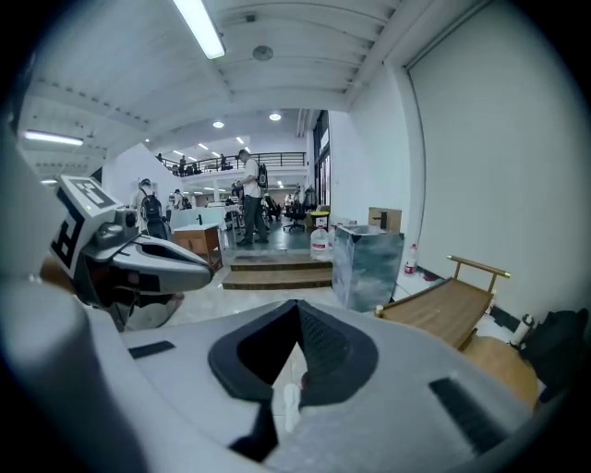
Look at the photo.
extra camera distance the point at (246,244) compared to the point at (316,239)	1.7 feet.
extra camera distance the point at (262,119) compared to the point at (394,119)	13.8 feet.
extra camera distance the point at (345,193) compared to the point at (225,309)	4.1 feet.
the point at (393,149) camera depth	3.7 feet.
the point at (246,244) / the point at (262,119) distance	19.5 feet.
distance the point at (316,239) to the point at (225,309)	4.9 feet.
